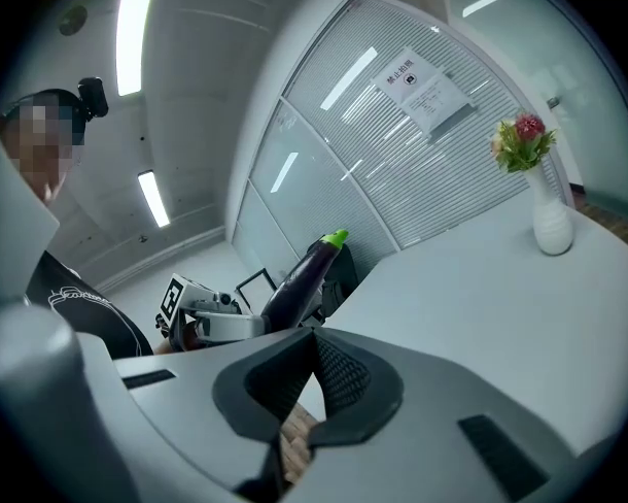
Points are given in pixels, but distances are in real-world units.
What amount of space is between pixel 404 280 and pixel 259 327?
664 mm

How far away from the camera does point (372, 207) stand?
3.398 feet

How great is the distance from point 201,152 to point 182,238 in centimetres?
228.4

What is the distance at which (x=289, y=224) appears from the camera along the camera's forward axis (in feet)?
5.811

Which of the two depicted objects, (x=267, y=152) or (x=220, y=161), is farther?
(x=220, y=161)

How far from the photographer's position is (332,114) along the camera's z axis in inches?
36.29

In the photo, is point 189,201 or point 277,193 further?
point 189,201

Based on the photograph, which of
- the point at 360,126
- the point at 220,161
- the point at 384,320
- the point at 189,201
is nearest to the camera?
the point at 384,320

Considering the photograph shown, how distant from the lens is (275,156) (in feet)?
4.840

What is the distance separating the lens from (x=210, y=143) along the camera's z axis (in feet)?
7.292

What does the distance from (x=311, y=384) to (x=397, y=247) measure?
0.971 meters

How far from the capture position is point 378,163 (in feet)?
2.907

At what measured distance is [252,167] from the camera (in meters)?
1.810

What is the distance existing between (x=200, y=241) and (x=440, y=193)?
4216 mm

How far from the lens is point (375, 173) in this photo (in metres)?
0.931

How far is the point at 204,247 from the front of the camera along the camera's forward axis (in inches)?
137.94

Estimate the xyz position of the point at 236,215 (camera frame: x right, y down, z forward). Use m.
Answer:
(-1.461, -0.670, 2.728)

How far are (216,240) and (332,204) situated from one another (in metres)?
3.605

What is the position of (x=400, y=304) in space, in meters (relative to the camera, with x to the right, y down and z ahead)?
(0.305, 0.186, 0.486)

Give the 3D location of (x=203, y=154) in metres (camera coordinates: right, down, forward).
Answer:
(-2.086, -1.834, 2.306)

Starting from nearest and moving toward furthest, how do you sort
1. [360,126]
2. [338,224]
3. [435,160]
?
[435,160]
[360,126]
[338,224]

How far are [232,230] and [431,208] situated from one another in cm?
348.2

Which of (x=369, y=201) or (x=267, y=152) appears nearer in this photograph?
(x=369, y=201)
